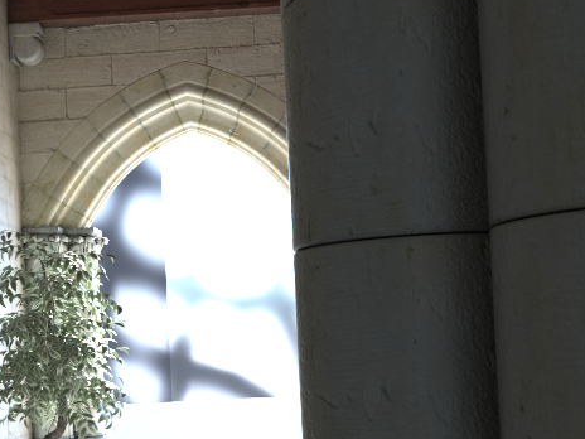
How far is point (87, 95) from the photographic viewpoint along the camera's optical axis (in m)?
6.78

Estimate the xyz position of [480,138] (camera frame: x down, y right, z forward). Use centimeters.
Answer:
(-7, 16, 98)

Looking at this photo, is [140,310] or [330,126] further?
[140,310]

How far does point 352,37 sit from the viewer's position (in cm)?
100

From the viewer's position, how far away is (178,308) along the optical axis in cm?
850

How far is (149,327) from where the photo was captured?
1273 cm

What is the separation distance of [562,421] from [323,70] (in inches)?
15.1

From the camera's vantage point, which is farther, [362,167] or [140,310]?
[140,310]

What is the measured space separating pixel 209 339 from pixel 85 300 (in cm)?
273

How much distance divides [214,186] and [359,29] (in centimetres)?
763

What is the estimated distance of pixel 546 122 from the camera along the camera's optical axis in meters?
0.85

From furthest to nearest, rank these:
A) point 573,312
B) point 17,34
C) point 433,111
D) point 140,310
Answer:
1. point 140,310
2. point 17,34
3. point 433,111
4. point 573,312

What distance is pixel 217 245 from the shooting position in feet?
28.0

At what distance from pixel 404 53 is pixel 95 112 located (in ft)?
19.5

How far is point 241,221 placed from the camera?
8.56 meters

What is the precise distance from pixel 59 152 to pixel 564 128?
6132mm

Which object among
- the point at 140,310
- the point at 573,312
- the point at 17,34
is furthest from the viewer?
the point at 140,310

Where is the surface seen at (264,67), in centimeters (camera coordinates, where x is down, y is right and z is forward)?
(-90, -17, 678)

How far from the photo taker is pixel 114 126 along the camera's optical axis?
266 inches

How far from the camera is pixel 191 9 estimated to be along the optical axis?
6.68m

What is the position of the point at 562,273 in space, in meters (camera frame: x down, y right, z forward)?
(0.04, 0.20, 0.83)

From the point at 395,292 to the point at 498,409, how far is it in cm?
13

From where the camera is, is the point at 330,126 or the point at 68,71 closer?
the point at 330,126
